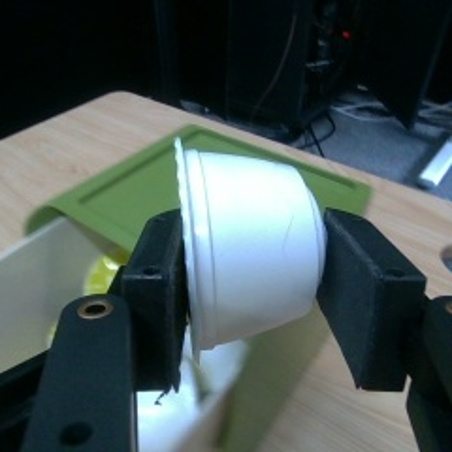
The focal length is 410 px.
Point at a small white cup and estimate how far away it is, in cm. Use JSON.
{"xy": [255, 230], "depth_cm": 8.8}
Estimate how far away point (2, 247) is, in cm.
38.6
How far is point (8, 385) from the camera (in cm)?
6.4
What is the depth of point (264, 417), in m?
0.237
